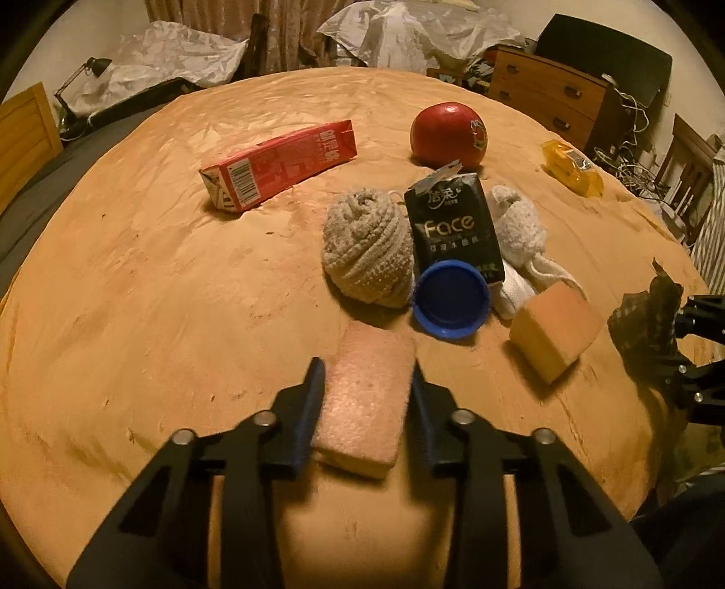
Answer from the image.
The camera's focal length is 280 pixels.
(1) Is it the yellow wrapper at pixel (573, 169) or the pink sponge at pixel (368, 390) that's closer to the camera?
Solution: The pink sponge.
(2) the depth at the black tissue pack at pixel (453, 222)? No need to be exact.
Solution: It's about 139 millimetres away.
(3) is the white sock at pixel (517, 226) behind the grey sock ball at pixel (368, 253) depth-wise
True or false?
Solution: True
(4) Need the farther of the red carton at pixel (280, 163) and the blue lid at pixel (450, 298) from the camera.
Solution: The red carton lies farther out.
